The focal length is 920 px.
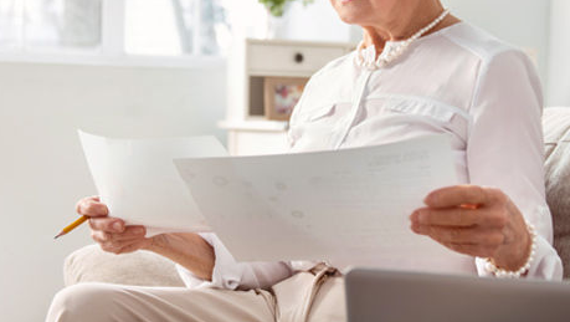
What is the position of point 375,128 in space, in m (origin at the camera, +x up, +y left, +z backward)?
(0.05, -0.14, -1.42)

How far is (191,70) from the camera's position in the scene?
379 centimetres

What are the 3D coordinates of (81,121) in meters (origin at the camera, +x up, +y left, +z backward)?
(0.16, 0.80, -3.68)

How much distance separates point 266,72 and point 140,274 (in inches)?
65.0

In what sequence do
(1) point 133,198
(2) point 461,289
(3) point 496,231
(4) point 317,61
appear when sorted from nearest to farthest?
(2) point 461,289 < (3) point 496,231 < (1) point 133,198 < (4) point 317,61

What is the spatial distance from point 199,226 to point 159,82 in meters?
2.45

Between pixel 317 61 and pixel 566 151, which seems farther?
pixel 317 61

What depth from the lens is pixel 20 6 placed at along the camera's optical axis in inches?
146

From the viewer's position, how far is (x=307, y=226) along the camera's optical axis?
1.10m

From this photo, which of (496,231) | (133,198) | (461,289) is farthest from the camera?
(133,198)

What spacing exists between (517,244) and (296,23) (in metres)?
2.95

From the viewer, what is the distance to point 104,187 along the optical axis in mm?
1389

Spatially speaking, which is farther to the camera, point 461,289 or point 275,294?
point 275,294

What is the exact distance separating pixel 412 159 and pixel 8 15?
123 inches

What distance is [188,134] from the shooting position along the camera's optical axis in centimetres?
375

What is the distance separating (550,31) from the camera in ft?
11.7

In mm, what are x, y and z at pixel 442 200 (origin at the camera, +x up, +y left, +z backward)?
(-43, -168, -972)

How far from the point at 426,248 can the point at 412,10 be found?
0.55 m

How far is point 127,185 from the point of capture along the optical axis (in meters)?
1.35

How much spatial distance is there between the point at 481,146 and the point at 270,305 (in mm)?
446

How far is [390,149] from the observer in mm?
918

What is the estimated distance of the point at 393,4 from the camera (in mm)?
1474

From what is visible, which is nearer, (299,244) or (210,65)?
(299,244)
